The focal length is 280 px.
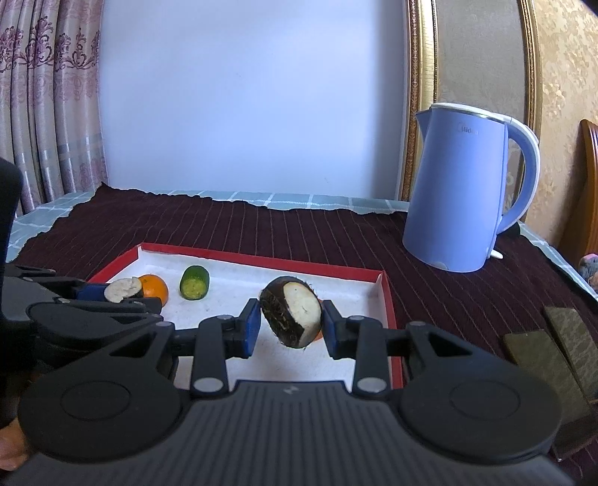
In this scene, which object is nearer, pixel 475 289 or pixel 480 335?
pixel 480 335

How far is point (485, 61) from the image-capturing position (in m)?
0.473

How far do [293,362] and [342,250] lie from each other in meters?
0.212

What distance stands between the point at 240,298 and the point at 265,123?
25.71 inches

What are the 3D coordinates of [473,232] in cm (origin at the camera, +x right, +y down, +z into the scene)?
(25.3, -0.7, 32.4)

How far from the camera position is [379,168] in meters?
0.775

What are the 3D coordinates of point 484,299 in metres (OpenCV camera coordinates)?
(0.244, 0.078, 0.280)

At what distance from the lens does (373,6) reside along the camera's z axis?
565mm

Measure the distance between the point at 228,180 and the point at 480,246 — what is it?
0.777 meters

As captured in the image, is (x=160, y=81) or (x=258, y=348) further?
(x=160, y=81)

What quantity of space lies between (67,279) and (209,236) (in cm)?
28.1

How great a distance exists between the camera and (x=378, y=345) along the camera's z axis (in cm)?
7.5

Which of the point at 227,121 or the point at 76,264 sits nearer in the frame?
the point at 76,264

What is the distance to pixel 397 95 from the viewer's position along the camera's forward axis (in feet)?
2.192

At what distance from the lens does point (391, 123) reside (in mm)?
708

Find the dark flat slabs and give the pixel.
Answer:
[552, 351]

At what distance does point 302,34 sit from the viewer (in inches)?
25.70

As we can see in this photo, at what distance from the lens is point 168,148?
0.912 meters
